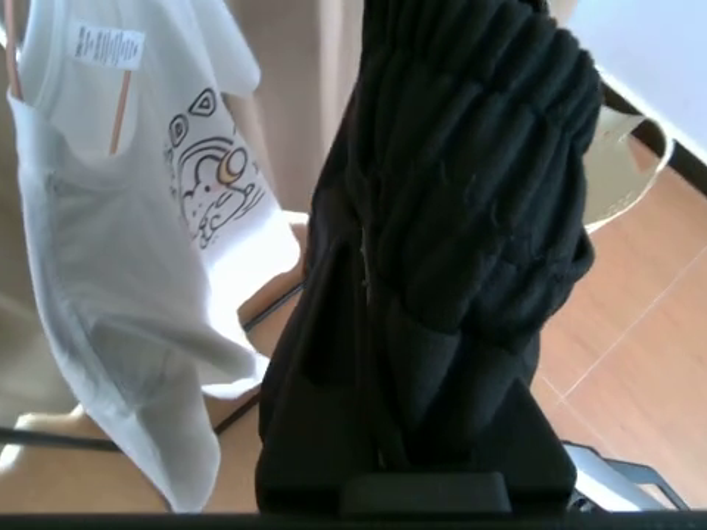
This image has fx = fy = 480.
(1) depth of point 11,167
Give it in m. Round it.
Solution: Around 0.57m.
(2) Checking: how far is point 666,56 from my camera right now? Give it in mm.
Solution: It's 1370mm away.
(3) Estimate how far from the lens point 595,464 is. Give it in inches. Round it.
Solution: That's 38in.
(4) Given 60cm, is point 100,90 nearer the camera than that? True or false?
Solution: true
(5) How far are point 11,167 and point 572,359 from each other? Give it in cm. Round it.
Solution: Estimated: 129cm.
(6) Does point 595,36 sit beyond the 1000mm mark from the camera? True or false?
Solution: true
